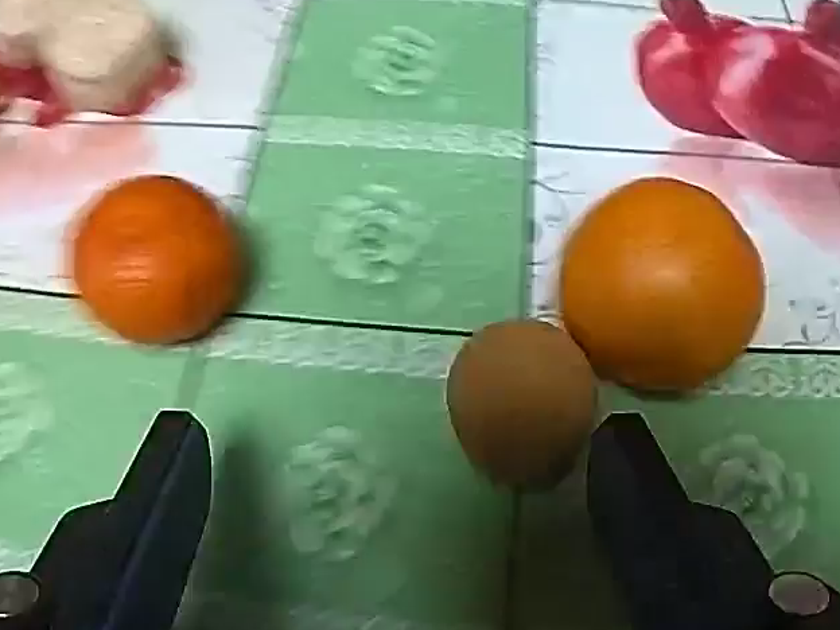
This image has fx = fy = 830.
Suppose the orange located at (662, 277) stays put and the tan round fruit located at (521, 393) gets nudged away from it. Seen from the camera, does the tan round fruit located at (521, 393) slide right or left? left
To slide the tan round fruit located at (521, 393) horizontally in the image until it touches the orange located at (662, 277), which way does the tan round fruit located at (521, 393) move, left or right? right
